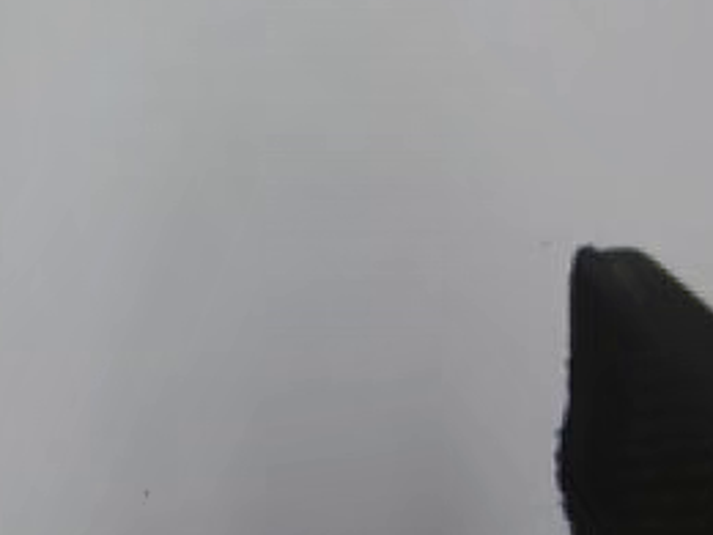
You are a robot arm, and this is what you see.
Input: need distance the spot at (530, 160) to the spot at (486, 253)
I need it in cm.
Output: 3.6 centimeters.
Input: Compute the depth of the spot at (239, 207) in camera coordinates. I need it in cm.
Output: 38.7 centimeters.
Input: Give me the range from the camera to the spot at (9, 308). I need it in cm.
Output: 36.2 centimeters.
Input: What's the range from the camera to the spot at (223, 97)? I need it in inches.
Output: 16.0 inches.
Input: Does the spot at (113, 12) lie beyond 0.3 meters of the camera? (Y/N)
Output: Y.
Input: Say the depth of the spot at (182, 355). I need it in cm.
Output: 36.4 centimeters.
